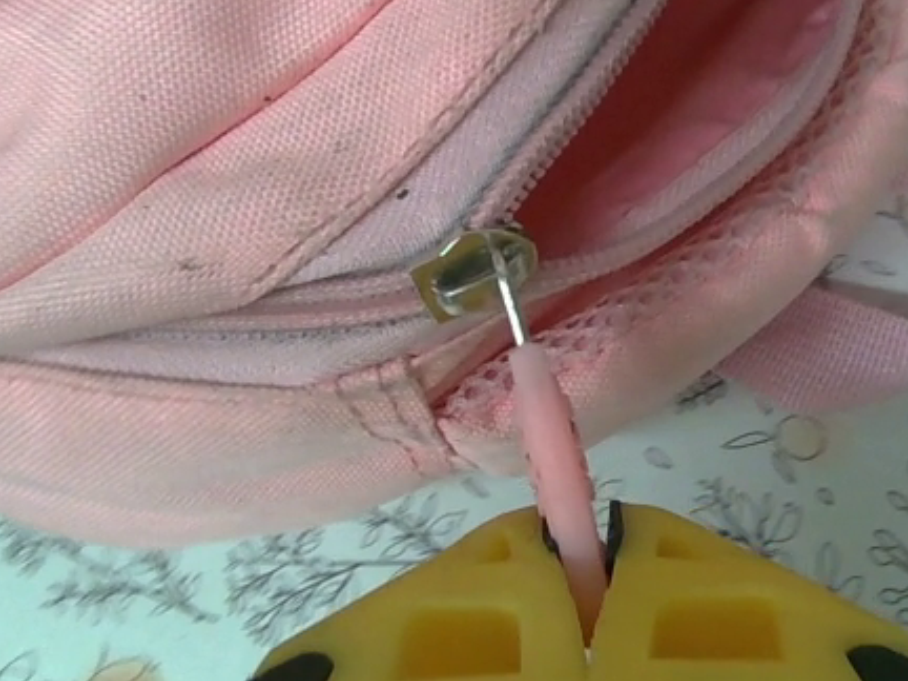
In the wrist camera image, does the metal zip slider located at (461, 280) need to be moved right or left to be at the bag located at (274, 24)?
Left
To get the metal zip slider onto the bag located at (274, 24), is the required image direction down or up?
Up
